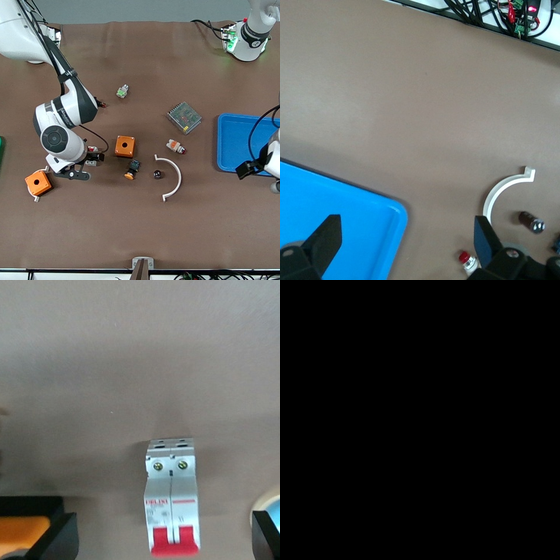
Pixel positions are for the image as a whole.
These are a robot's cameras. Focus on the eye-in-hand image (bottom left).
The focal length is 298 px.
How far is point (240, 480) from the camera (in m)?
0.263
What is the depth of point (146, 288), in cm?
22.1
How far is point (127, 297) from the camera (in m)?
0.223
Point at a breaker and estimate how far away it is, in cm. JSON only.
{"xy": [171, 496], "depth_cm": 19.5}
